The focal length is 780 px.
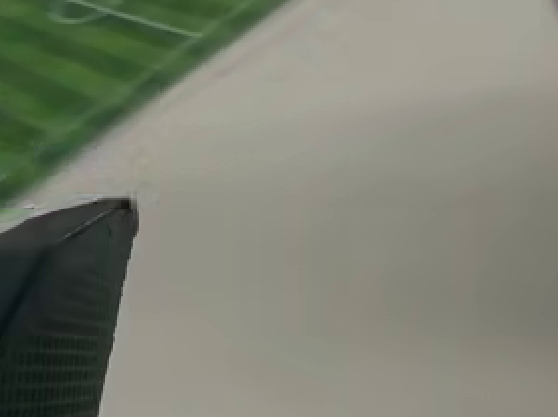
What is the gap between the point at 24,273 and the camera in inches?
2.88

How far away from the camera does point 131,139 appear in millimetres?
294

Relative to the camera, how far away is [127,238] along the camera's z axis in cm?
10.4

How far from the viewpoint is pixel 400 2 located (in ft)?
1.03

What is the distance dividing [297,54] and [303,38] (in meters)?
0.01

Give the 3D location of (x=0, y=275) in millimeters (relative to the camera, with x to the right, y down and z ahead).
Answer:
(-25, 6, 73)

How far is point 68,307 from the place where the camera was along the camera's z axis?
8.0 centimetres

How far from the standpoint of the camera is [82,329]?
8.4 centimetres

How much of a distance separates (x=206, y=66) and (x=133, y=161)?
5.9 cm

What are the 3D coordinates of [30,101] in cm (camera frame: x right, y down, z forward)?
(-10.4, -4.5, 33.7)

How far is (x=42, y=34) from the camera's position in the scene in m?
0.38

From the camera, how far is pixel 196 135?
0.28 metres

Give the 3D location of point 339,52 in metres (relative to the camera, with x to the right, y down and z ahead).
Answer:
(0.023, -0.060, 0.299)

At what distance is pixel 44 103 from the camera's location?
1.090 ft
